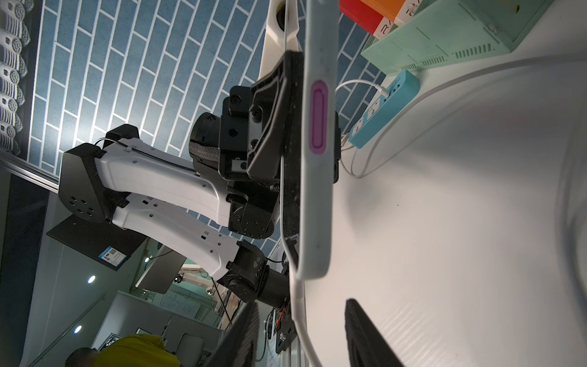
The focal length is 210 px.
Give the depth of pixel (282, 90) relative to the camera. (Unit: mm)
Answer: 96 millimeters
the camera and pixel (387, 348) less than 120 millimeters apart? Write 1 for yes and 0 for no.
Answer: 1
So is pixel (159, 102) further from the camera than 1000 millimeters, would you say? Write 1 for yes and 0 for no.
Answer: 0
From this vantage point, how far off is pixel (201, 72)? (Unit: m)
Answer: 0.568 meters
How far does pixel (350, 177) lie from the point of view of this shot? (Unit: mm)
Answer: 430 millimeters
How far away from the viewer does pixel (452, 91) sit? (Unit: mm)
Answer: 268 millimeters
